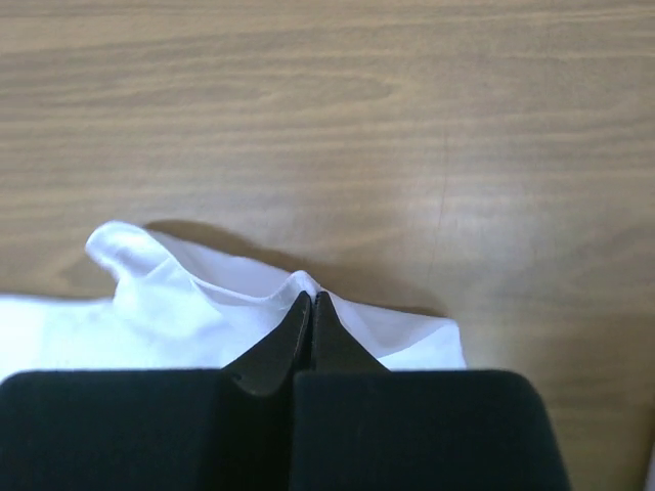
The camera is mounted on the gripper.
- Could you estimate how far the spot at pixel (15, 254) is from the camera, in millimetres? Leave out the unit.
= 232
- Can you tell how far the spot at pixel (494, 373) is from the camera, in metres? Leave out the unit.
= 0.03
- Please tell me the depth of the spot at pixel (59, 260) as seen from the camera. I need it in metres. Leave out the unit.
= 0.23
